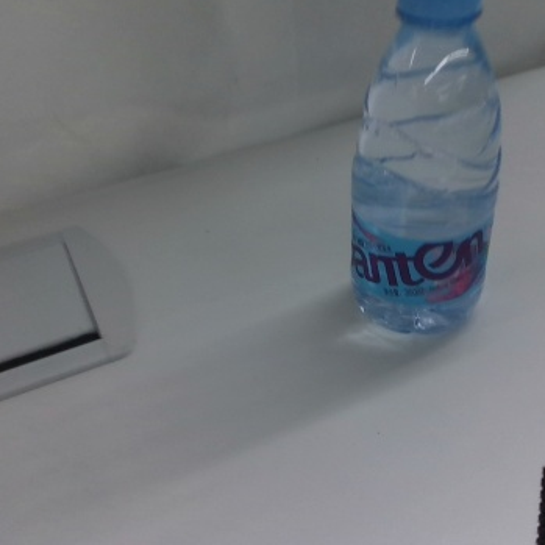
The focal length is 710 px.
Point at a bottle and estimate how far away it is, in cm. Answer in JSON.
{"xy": [428, 156], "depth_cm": 27.9}
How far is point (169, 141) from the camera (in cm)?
45.5
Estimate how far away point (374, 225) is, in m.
0.308
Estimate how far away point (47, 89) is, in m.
0.396
